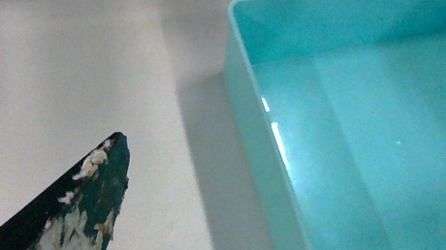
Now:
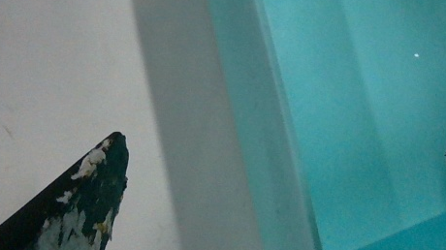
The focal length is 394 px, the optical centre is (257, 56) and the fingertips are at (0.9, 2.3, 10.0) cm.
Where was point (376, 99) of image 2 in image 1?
[370, 180]
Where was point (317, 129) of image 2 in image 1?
[324, 206]
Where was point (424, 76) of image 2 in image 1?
[407, 159]
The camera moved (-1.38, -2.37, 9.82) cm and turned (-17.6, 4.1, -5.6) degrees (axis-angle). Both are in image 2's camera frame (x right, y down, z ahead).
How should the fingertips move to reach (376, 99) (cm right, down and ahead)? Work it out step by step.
Same point in image 1: (370, 180)
Lens distortion: small
With the camera's turn undone = (370, 180) rotated by (17.6, -4.1, 5.6) degrees = (329, 63)
Parallax in x = 329 − 376 = -47 px
Pixels from centre = 329 − 257 = 72 px
Depth = (focal length × move right − pixels from centre × move ahead) ÷ parallax = (394 × (-1.38) − 72 × 9.82) ÷ (-47) = (-543.72 − 707.04) ÷ (-47) = -1250.76 ÷ (-47) = 26.6 cm
Right of the camera = (x − centre x) × depth ÷ focal length = (376 − 257) × 26.6 ÷ 394 = 8.0 cm
Down from the camera = (y − centre y) × depth ÷ focal length = (99 − 56) × 26.6 ÷ 394 = 2.9 cm
Offset = (right, down, depth) − fingertips = (8.0, 2.9, 26.6) − (0.9, 2.3, 10.0) = (7.1, 0.6, 16.6) cm
Between the fingers? no
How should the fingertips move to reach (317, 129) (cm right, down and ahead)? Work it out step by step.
Same point in image 1: (324, 206)
Lens distortion: small
With the camera's turn undone = (324, 206) rotated by (17.6, -4.1, 5.6) degrees = (284, 82)
Parallax in y = 82 − 129 = -47 px
Pixels from centre = 82 − 56 = 26 px
Depth = (focal length × move down − pixels from centre × move ahead) ÷ parallax = (394 × (-2.37) − 26 × 9.82) ÷ (-47) = (-933.78 − 255.32) ÷ (-47) = -1189.1 ÷ (-47) = 25.3 cm
Right of the camera = (x − centre x) × depth ÷ focal length = (317 − 257) × 25.3 ÷ 394 = 3.9 cm
Down from the camera = (y − centre y) × depth ÷ focal length = (129 − 56) × 25.3 ÷ 394 = 4.7 cm
Offset = (right, down, depth) − fingertips = (3.9, 4.7, 25.3) − (0.9, 2.3, 10.0) = (3.0, 2.4, 15.3) cm
Between the fingers? no
